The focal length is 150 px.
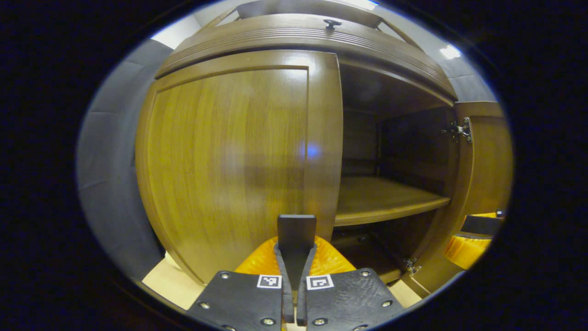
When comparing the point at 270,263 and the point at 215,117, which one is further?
the point at 215,117

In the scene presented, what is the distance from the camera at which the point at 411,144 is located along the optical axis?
324mm

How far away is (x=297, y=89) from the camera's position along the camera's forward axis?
0.124 metres

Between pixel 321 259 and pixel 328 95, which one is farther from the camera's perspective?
pixel 328 95

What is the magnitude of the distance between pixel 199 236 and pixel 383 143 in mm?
636

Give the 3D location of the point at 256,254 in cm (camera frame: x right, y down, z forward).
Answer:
(-3.0, 8.0, 9.8)

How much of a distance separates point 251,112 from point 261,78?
4.4 centimetres

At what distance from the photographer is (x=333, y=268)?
7.4 cm

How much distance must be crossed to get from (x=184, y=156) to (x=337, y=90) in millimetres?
184

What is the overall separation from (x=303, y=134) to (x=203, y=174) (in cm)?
11.5

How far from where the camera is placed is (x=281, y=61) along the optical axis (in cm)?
11.7

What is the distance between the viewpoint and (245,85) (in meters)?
0.122

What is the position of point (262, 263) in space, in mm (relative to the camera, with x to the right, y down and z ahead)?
(-22, 79, 84)

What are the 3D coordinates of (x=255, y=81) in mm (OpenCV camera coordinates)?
(-38, -100, 122)

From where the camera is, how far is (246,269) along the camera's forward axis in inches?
2.95

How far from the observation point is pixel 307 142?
0.132 metres

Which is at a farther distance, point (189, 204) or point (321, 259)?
point (189, 204)

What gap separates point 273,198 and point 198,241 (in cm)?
14.4

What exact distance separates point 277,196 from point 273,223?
0.119ft

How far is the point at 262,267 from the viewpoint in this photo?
7.9 cm

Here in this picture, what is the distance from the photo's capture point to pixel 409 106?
0.247 metres
